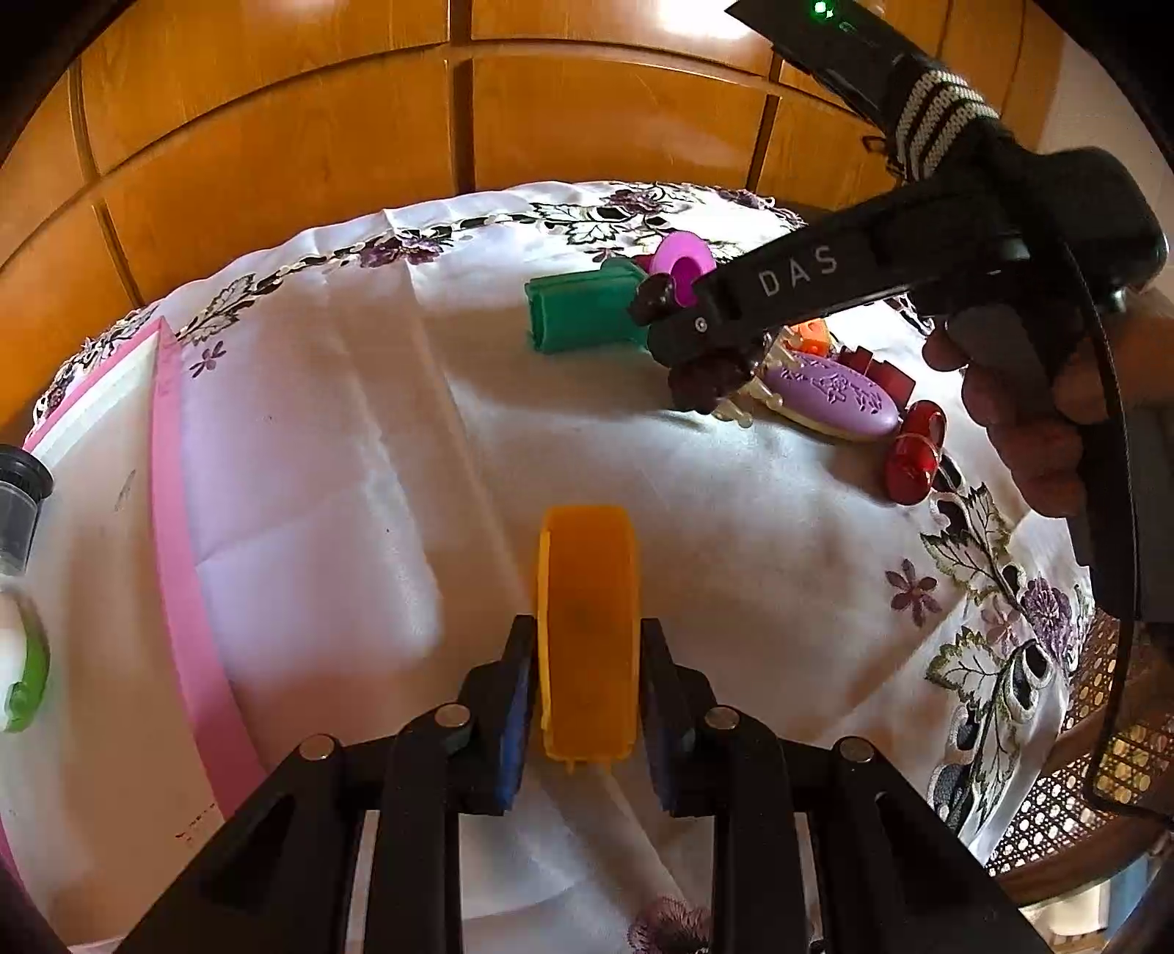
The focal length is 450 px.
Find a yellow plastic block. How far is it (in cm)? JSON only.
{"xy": [588, 568], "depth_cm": 10.5}
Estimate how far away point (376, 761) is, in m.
0.065
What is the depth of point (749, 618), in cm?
13.5
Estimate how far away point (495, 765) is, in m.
0.066
